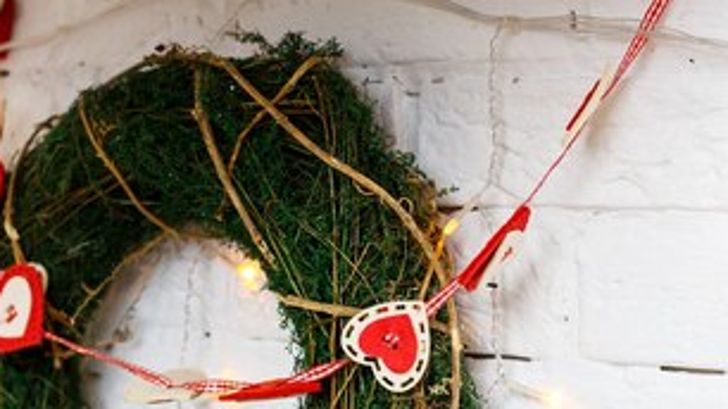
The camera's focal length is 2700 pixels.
A grasp on the white stitched heart ornament at (391, 343) requires a jaw opening of about 0.05 meters.
The distance between the lens and the white stitched heart ornament at (391, 343) is 1.39 meters.
